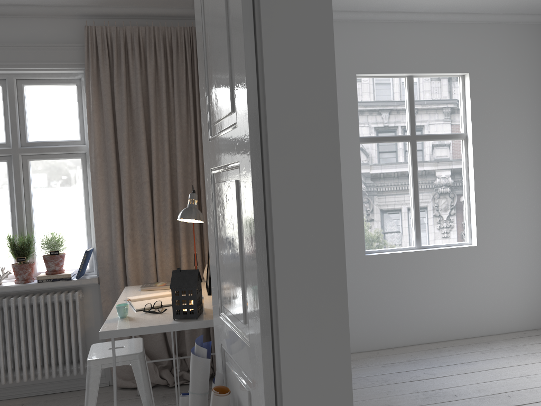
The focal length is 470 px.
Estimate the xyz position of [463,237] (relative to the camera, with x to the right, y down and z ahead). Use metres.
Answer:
(3.20, 0.60, 7.76)

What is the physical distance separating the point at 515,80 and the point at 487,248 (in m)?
1.51

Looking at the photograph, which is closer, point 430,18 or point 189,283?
point 189,283

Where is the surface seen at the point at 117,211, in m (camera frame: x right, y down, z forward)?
(-1.10, 0.07, 3.38)

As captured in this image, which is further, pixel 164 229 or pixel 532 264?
pixel 532 264

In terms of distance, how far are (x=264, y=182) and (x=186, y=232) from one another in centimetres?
212

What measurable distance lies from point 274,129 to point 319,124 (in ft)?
0.47

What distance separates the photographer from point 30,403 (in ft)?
10.7

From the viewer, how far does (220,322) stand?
1.93 metres

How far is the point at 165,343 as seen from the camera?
3.44 m

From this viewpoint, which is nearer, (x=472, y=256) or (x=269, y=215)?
(x=269, y=215)

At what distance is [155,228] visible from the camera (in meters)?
3.43

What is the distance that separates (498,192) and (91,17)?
11.9 ft

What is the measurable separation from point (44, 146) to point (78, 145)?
0.77ft

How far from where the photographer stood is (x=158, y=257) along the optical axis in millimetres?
3425

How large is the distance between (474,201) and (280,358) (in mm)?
3230

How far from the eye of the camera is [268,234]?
143cm

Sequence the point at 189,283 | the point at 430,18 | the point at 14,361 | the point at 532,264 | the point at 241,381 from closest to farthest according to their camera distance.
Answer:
the point at 241,381
the point at 189,283
the point at 14,361
the point at 430,18
the point at 532,264

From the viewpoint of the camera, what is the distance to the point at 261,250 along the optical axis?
1417 millimetres

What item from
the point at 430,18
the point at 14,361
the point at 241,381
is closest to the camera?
the point at 241,381

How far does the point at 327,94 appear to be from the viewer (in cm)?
144

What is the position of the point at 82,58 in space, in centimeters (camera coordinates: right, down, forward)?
(-138, -104, 343)

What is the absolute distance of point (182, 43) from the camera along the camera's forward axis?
3.51 meters
